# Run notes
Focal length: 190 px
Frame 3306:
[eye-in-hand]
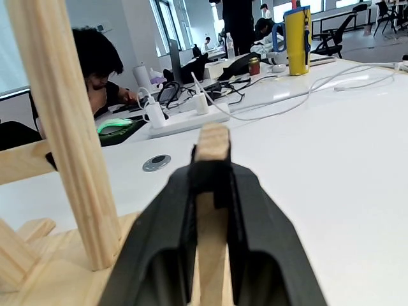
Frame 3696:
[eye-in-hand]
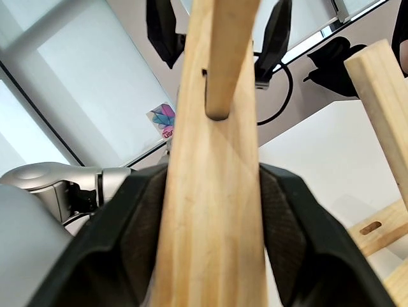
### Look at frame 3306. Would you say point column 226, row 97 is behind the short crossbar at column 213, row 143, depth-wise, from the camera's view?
yes

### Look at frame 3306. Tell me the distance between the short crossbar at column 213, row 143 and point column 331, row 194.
18.7 cm

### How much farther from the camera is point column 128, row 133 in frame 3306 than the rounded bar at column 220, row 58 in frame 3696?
51.4 cm

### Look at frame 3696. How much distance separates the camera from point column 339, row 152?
49.1 cm

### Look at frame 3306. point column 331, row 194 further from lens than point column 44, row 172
yes

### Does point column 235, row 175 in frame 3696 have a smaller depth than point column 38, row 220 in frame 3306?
yes

